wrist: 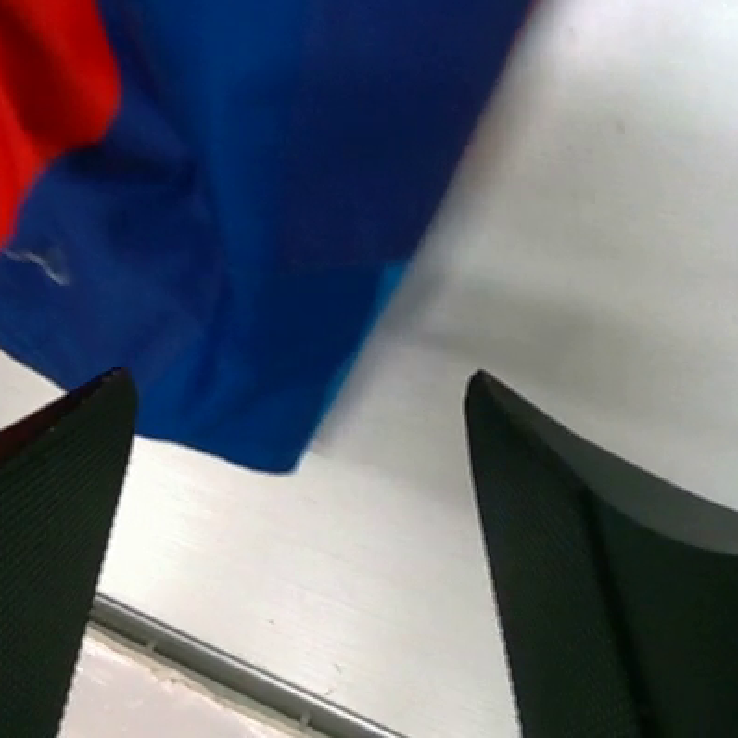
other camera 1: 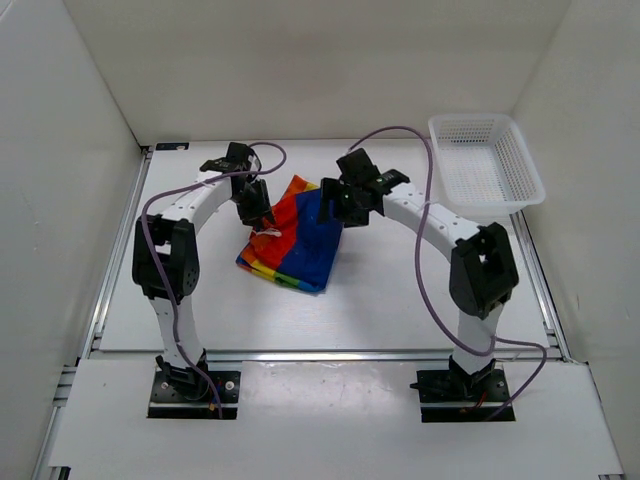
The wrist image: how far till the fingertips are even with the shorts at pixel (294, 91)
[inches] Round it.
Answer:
approximately 3 inches
